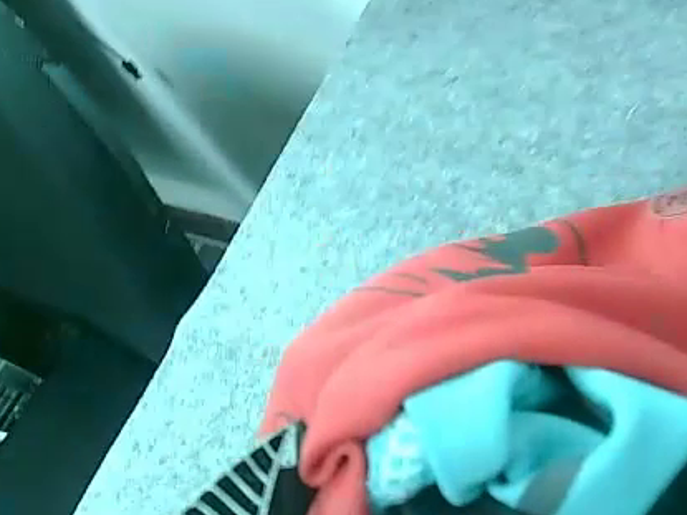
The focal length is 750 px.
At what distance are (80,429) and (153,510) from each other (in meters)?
0.68

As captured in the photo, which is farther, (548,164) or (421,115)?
(421,115)

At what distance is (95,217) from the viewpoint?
0.69 m

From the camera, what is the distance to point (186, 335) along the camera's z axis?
0.45 meters

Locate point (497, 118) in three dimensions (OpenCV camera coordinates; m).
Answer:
(0.086, -0.077, 0.418)

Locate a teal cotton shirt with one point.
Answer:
[585, 446]

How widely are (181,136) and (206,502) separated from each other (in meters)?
1.11

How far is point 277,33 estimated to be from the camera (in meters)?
0.79

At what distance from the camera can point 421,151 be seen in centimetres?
43.3

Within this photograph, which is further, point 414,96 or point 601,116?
point 414,96

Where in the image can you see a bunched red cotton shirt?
(601,297)

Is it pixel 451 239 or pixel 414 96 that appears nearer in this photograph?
pixel 451 239

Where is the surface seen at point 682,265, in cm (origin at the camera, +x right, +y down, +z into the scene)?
(13.1, 0.3, 28.2)

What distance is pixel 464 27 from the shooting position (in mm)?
468

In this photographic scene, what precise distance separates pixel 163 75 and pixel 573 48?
71.8 cm

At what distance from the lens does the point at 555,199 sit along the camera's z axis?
14.66 inches

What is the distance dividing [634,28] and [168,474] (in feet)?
1.14

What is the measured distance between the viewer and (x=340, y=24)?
2.337 ft

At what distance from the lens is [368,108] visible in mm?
473
